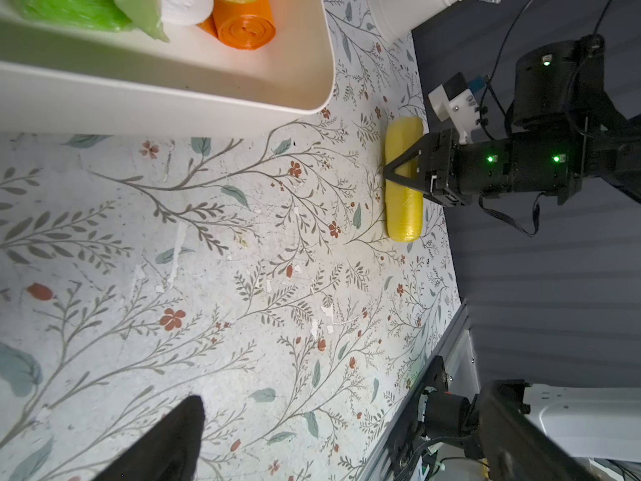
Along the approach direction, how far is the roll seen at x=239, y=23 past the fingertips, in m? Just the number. 0.191
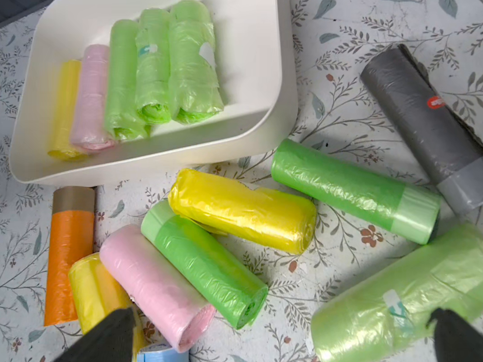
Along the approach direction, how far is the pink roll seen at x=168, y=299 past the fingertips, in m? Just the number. 0.134
